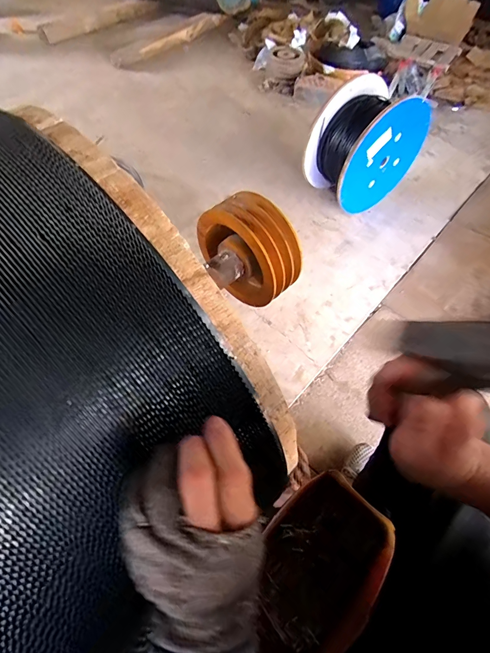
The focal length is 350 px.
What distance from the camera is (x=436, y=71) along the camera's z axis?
1.680 meters

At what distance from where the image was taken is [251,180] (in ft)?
4.898

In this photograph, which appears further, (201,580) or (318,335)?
(318,335)

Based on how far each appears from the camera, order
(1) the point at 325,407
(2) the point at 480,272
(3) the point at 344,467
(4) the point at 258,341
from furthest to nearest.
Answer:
(2) the point at 480,272 → (4) the point at 258,341 → (1) the point at 325,407 → (3) the point at 344,467

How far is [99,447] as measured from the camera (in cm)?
76.1

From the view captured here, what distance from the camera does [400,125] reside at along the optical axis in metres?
1.160

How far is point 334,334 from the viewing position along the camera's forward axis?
3.648 ft

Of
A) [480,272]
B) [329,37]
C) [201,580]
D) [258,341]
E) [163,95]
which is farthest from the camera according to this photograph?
[329,37]

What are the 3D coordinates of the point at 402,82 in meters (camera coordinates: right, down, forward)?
(0.812, -1.256, 1.819)

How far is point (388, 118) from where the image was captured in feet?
3.588

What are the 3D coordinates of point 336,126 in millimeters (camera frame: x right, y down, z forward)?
(318, -693, 1225)

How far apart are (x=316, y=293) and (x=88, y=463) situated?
82.5 centimetres

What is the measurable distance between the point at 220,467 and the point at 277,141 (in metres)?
1.660

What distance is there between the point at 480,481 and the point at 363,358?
78.2 cm

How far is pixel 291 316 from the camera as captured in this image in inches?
44.85

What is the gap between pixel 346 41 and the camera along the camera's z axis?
205.3cm

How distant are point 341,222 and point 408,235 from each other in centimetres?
28.3

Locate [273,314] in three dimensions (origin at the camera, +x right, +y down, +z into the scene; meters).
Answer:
(0.090, -0.038, 1.130)

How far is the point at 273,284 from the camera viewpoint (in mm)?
647

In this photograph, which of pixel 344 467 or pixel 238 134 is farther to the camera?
pixel 238 134

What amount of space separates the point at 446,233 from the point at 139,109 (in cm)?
167.3

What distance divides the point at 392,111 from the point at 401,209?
0.409 meters

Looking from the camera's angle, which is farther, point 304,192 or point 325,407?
point 304,192
